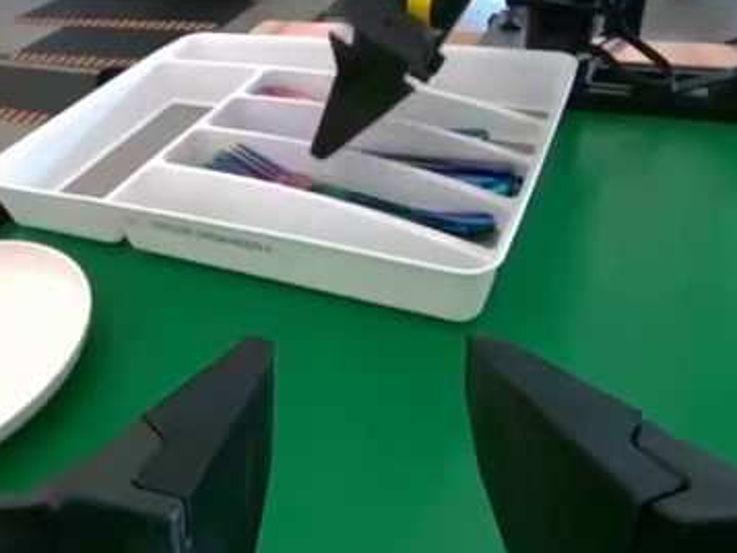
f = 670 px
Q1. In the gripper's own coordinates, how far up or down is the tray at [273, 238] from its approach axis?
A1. It's 6.8 centimeters down.

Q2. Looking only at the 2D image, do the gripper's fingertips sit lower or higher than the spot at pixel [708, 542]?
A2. The gripper's fingertips are higher in the 2D image.

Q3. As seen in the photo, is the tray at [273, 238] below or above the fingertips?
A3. In the photo, the tray at [273, 238] is above the fingertips.

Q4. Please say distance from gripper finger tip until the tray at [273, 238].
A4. About 28.4 centimeters from the tray at [273, 238].

